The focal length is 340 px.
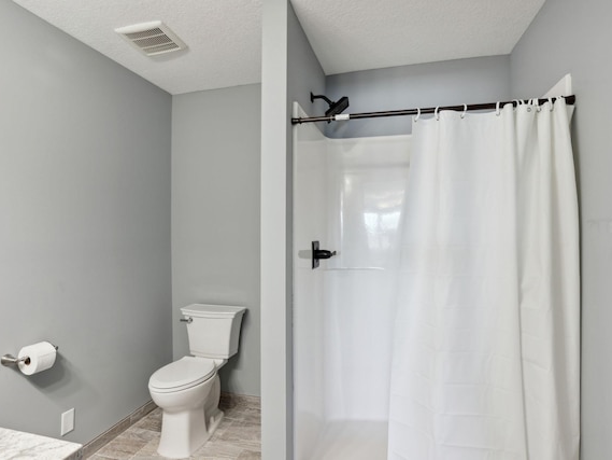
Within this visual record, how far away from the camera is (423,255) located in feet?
5.18

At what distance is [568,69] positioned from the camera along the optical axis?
4.75 ft

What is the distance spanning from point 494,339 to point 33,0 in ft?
8.99

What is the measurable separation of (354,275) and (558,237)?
1.17 m

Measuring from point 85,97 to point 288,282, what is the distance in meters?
1.73

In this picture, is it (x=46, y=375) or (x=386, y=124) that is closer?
(x=46, y=375)

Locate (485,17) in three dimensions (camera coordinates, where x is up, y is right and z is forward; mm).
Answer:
(1134, 961, 1802)

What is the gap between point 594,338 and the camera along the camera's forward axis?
4.23 feet

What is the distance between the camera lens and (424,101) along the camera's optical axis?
7.65 feet

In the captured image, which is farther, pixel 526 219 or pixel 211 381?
pixel 211 381

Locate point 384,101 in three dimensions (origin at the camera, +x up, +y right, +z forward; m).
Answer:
(0.91, 0.56, 2.40)

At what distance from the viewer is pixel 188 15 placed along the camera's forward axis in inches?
70.4

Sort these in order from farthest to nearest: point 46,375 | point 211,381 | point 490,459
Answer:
1. point 211,381
2. point 46,375
3. point 490,459

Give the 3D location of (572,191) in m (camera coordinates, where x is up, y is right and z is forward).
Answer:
(0.16, 1.09, 1.38)

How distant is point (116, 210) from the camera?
232cm

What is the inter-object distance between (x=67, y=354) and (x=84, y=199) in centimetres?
92

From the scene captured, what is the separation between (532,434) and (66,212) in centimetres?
261

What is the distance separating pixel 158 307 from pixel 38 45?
1846mm

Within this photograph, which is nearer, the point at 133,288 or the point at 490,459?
the point at 490,459

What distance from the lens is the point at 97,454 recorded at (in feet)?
6.84

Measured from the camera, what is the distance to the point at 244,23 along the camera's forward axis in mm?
1878

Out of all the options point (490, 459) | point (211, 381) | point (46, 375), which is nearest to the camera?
point (490, 459)

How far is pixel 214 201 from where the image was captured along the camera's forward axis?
9.00 feet
